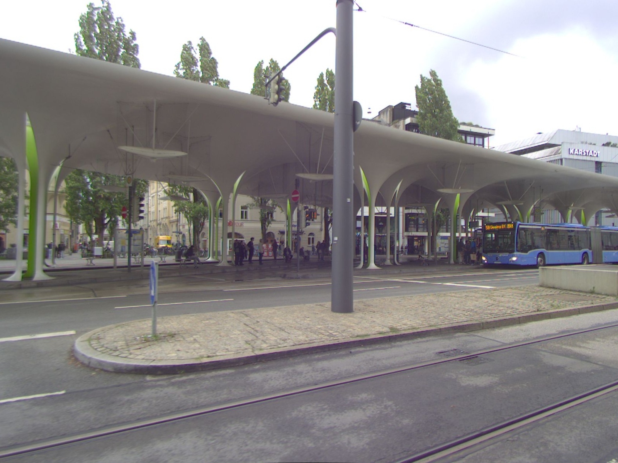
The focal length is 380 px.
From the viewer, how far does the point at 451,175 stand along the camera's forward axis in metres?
28.0

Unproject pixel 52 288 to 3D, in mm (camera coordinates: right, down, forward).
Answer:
(-8502, 1811, 12677)

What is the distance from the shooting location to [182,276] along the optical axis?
54.4ft

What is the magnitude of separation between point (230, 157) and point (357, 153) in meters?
7.58

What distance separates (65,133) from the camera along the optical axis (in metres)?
15.0

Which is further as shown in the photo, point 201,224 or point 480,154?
point 201,224

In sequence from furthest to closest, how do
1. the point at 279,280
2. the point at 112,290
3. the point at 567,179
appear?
the point at 567,179 > the point at 279,280 > the point at 112,290

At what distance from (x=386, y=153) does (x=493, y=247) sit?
10.1 meters

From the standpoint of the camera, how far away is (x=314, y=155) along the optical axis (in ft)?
75.5

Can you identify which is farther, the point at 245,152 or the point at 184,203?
the point at 184,203

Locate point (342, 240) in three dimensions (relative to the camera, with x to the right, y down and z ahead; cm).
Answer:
(63, 16, 704)

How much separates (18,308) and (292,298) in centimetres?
584

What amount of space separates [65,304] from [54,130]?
29.0 feet

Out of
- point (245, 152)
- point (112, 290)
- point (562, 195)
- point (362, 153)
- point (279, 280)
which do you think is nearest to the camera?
point (112, 290)

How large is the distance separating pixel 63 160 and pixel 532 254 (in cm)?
2921

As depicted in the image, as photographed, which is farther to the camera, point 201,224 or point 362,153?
point 201,224

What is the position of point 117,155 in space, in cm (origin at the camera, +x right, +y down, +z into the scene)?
(-1246, -477, 2497)

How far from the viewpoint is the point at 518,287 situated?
10.7 metres

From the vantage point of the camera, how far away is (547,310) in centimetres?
766

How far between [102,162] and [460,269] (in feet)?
78.5

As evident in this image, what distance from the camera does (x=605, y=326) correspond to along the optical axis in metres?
6.54

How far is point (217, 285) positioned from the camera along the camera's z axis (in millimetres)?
13168

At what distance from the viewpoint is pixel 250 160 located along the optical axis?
23.4 m
